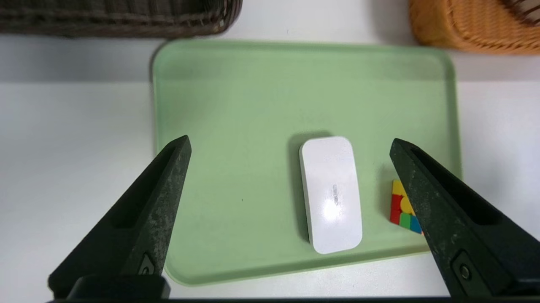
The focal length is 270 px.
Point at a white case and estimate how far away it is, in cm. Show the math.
Pixel: (331, 193)
Edges: (324, 137), (338, 252)
Apparent size = sqrt((338 - 324)^2 + (252 - 137)^2) = 116 px
True size: about 13.1 cm
Depth = focal length * true size / apparent size = 270 * 13.1 / 116 = 30.5 cm
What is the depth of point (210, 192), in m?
0.306
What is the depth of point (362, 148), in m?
0.345
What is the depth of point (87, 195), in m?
0.283
